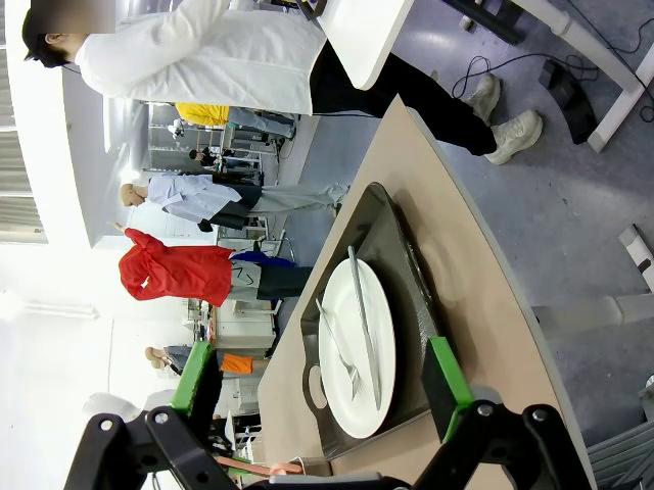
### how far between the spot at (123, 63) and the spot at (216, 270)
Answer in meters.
2.02 m

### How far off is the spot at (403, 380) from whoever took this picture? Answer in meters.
0.42 m

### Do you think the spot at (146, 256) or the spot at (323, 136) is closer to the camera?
the spot at (146, 256)

